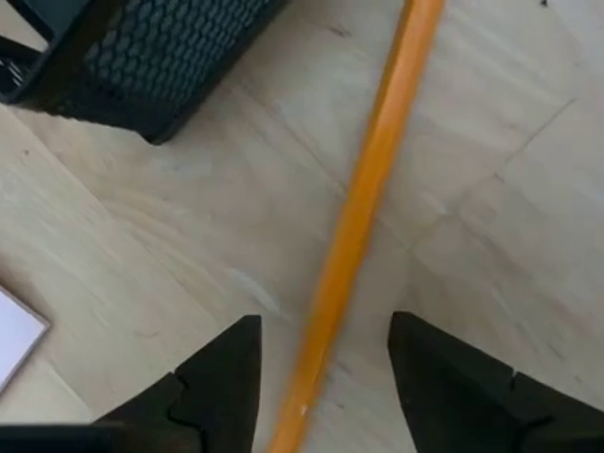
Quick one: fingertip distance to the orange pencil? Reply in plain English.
Straight-line range from the fingertips to the orange pencil: 0.022 metres.
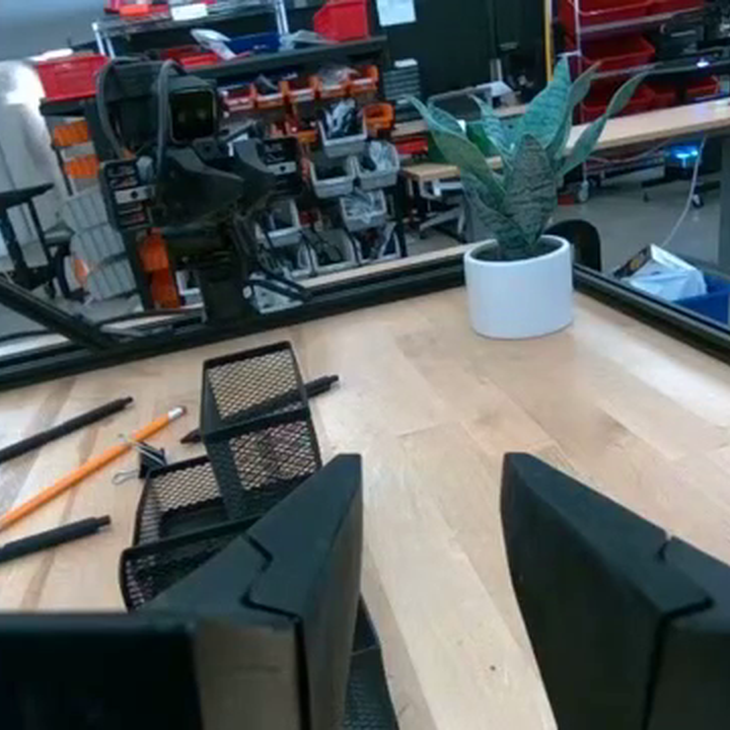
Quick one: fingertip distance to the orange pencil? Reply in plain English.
Straight-line range from the fingertips to the orange pencil: 0.441 metres.
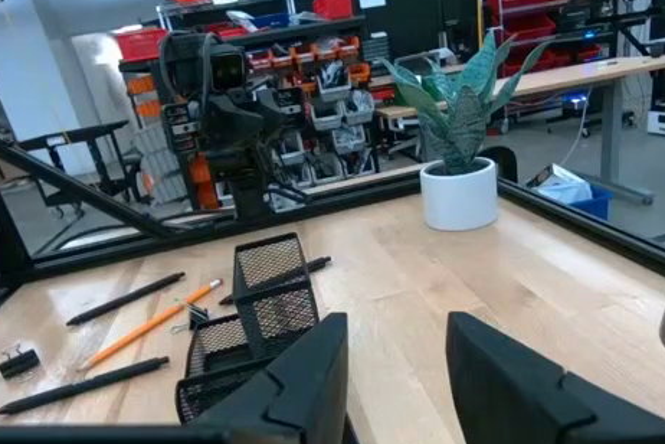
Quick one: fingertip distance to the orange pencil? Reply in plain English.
Straight-line range from the fingertips to the orange pencil: 0.441 metres.
